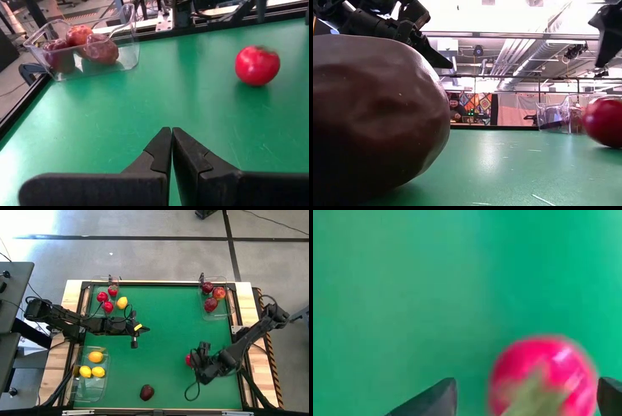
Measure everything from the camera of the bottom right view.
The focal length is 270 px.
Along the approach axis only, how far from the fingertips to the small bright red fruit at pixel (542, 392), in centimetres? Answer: 3.7 cm.
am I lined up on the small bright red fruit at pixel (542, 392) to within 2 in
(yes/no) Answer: Yes.
